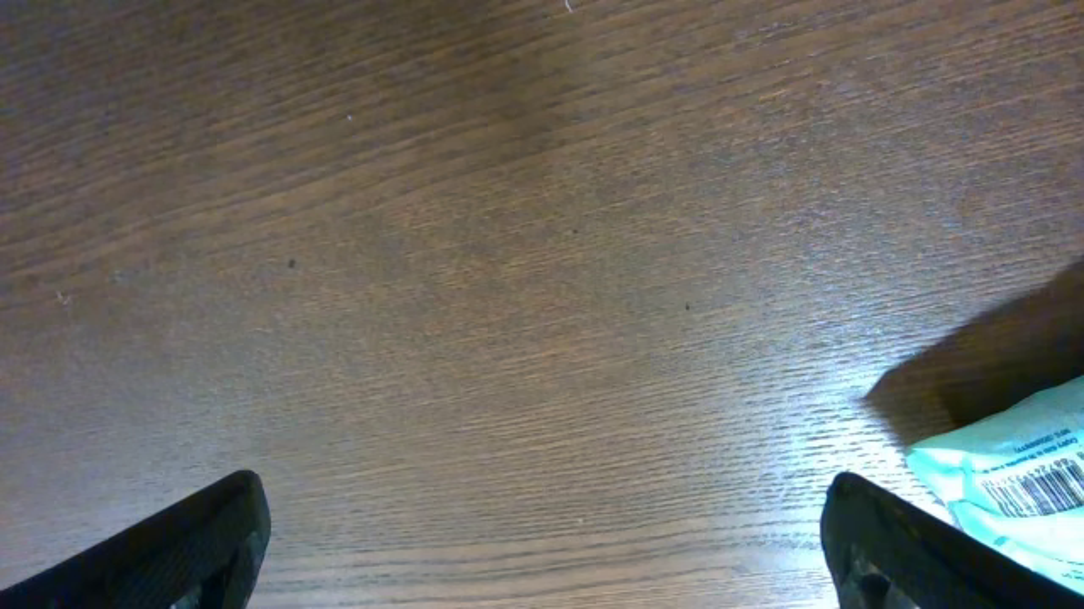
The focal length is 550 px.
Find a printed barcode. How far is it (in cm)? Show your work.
Pixel: (1044, 491)
Opposite edges: (1030, 471), (1043, 515)
Size in pixels = √((1043 − 1030)² + (515 − 471)²) = 46 px
Real size ≈ 1.3 cm
Depth = focal length × real size / size in pixels = 550 × 1.3 / 46 = 15.5 cm
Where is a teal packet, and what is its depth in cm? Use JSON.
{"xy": [1000, 467], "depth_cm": 15.7}
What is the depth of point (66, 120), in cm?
19.7
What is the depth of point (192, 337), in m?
0.215
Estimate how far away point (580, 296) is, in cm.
18.8
